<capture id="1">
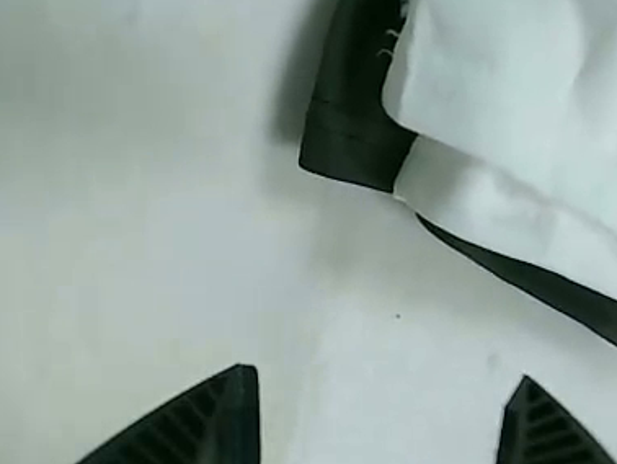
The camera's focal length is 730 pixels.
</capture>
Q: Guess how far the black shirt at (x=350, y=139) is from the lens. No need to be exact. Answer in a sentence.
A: The depth of the black shirt at (x=350, y=139) is 193 millimeters.
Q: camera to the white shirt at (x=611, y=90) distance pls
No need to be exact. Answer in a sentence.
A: The camera is separated from the white shirt at (x=611, y=90) by 179 millimeters.
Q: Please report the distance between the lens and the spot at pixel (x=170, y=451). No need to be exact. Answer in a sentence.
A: Relative to the camera, the spot at pixel (x=170, y=451) sits at a depth of 106 millimeters.
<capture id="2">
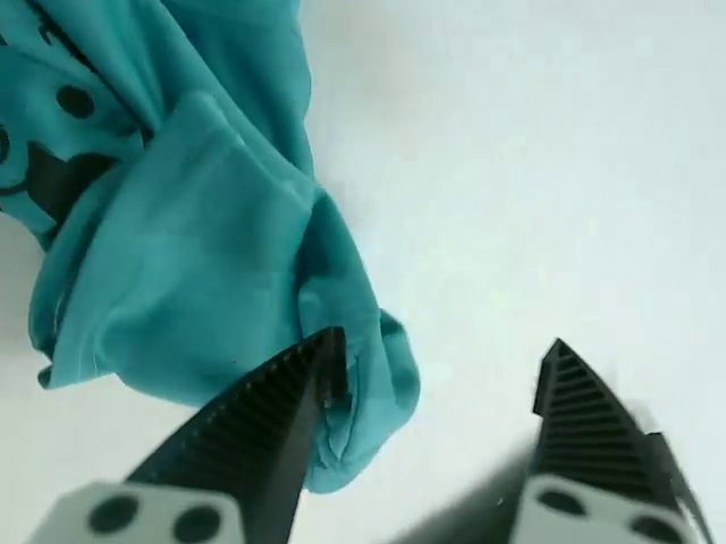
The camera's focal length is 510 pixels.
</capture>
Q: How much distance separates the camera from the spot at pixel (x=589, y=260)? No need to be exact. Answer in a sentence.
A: Measured from the camera, the spot at pixel (x=589, y=260) is 229 millimeters away.
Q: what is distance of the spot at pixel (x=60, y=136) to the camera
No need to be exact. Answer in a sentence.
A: The distance between the lens and the spot at pixel (x=60, y=136) is 154 millimeters.
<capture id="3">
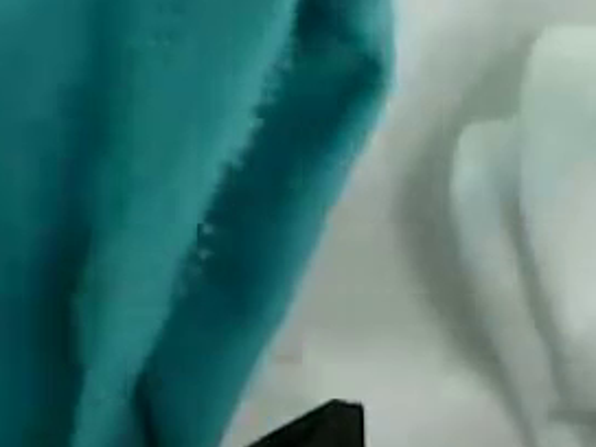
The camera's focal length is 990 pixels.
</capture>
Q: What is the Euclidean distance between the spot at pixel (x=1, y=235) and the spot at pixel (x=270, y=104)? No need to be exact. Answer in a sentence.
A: As the crow flies, the spot at pixel (x=1, y=235) to the spot at pixel (x=270, y=104) is 31 millimeters.
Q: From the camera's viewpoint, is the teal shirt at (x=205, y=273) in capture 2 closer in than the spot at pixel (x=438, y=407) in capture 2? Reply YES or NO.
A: YES
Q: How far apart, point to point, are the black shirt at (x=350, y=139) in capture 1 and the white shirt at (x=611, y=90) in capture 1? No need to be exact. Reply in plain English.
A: Straight-line distance, the black shirt at (x=350, y=139) in capture 1 to the white shirt at (x=611, y=90) in capture 1: 63 millimeters.
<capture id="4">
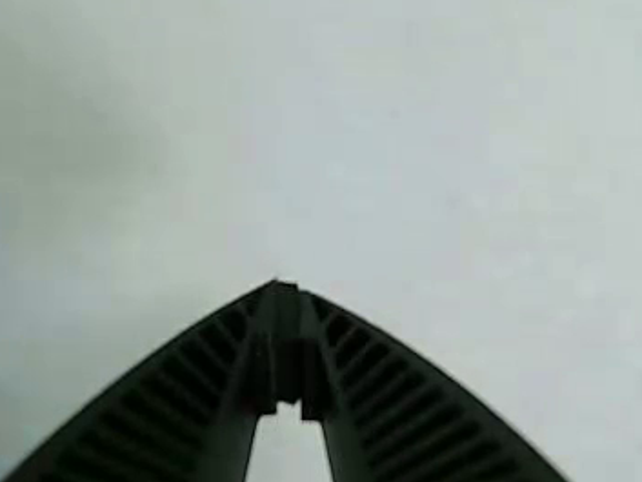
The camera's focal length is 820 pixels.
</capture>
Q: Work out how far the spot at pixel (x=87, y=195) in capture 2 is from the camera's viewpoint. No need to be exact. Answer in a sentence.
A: From where the picture was taken, the spot at pixel (x=87, y=195) in capture 2 is about 153 millimeters away.
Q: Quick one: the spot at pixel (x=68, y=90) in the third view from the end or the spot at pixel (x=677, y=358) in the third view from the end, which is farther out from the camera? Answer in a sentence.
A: Of the two, the spot at pixel (x=677, y=358) in the third view from the end and the spot at pixel (x=68, y=90) in the third view from the end, the farther is the spot at pixel (x=677, y=358) in the third view from the end.
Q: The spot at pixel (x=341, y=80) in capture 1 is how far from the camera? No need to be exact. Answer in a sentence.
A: Looking through the camera, the spot at pixel (x=341, y=80) in capture 1 is about 191 millimeters away.
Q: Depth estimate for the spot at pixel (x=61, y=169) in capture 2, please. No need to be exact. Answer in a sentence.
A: The depth of the spot at pixel (x=61, y=169) in capture 2 is 154 millimeters.
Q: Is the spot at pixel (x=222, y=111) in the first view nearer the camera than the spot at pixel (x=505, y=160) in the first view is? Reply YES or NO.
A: NO
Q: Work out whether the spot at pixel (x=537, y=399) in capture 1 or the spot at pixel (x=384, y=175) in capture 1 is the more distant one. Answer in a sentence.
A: In terms of distance to the camera, between the spot at pixel (x=537, y=399) in capture 1 and the spot at pixel (x=384, y=175) in capture 1 the larger belongs to the spot at pixel (x=384, y=175) in capture 1.
